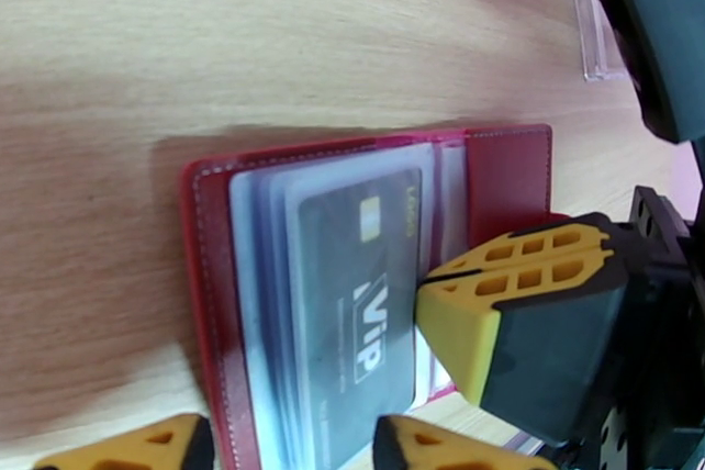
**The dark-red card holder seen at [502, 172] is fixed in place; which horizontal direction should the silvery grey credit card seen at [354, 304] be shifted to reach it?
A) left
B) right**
B

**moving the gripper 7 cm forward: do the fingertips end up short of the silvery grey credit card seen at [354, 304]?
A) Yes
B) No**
B

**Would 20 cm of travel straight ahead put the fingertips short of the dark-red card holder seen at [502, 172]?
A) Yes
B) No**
B

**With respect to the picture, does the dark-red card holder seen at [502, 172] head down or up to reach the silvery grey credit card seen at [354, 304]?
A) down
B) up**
A

